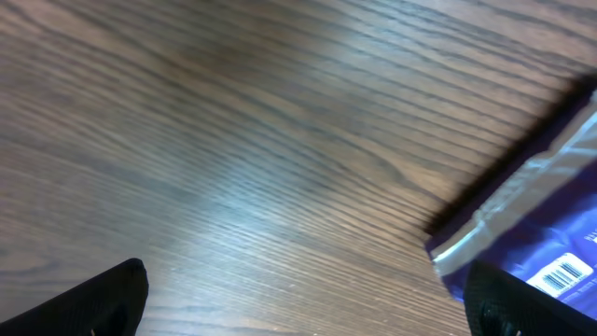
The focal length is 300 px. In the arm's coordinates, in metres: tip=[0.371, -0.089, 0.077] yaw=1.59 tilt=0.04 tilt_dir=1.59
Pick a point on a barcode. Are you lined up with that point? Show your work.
Barcode: pixel (561, 275)
Spot straight below the gripper: (292, 162)
Gap right in the image ~ 0.123 m
Gap up in the image ~ -0.031 m
Image right, in the arm's axes = (cos(yaw), sin(yaw)) = (cos(1.59), sin(1.59)) = (-0.019, 1.000)
Image up, in the arm's axes = (-sin(yaw), cos(yaw)) = (-1.000, -0.019)
Move = gap right * image right + gap up * image up = 0.123 * (-0.019, 1.000) + (-0.031) * (-1.000, -0.019) = (0.029, 0.124) m
Goal = tip + move = (0.371, -0.089) + (0.029, 0.124) = (0.400, 0.035) m
Length of the move = sqrt(0.029**2 + 0.124**2) = 0.127 m
Lined up (within 0.02 m)? 0.127 >= 0.02, so no
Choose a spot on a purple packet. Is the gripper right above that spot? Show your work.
Purple packet: pixel (523, 229)
Spot straight below the gripper: (292, 162)
Gap right in the image ~ 0.109 m
Gap up in the image ~ -0.015 m
Image right, in the arm's axes = (cos(yaw), sin(yaw)) = (cos(1.59), sin(1.59)) = (-0.019, 1.000)
Image up, in the arm's axes = (-sin(yaw), cos(yaw)) = (-1.000, -0.019)
Move = gap right * image right + gap up * image up = 0.109 * (-0.019, 1.000) + (-0.015) * (-1.000, -0.019) = (0.013, 0.109) m
Goal = tip + move = (0.371, -0.089) + (0.013, 0.109) = (0.384, 0.020) m
Length of the move = sqrt(0.013**2 + 0.109**2) = 0.110 m
Lined up (within 0.02 m)? 0.110 >= 0.02, so no
